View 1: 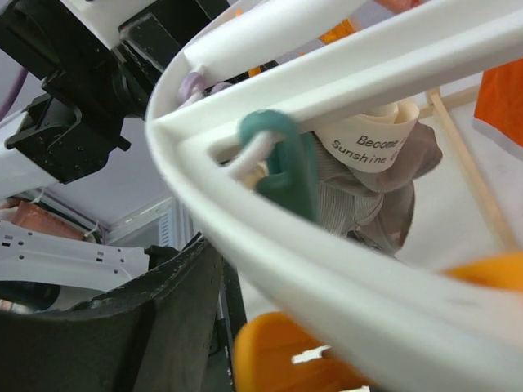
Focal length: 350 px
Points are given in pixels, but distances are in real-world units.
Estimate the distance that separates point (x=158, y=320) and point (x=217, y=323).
about 56.1 cm

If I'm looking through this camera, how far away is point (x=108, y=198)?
about 84.4 cm

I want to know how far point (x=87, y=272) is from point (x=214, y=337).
about 22.7 cm

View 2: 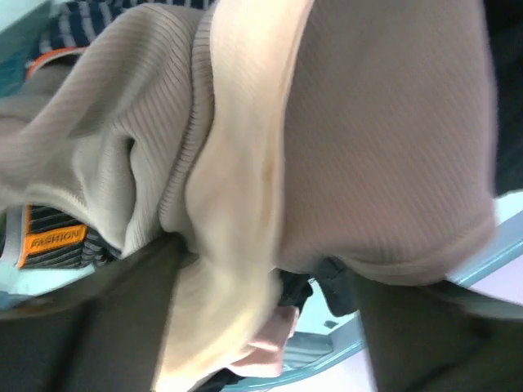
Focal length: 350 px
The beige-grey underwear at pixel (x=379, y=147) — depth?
about 8.0 cm

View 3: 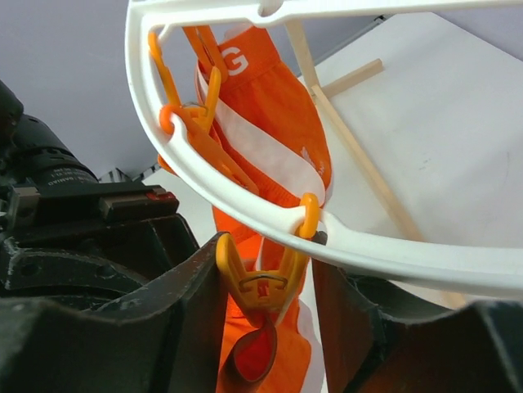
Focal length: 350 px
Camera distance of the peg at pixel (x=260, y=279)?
about 13.1 cm

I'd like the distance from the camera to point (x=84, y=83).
about 65.0 cm

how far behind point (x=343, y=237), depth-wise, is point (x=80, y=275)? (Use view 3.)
about 6.7 cm

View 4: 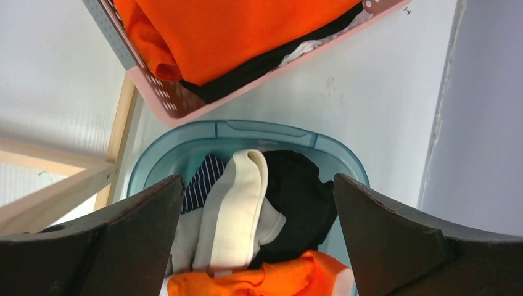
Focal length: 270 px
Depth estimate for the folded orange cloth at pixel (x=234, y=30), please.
about 24.5 cm

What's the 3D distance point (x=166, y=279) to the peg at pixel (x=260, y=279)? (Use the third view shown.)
about 4.6 cm

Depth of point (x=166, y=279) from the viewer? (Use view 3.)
about 9.3 cm

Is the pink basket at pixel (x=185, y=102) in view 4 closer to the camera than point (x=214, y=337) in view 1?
yes

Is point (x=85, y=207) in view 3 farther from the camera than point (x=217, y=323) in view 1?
no

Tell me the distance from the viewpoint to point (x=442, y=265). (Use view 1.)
about 47.4 cm

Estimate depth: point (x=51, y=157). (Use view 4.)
about 29.3 cm

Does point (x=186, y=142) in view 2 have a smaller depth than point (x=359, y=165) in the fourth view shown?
yes

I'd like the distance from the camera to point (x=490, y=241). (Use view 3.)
about 45.6 cm

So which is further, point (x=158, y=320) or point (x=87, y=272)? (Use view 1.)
point (x=87, y=272)

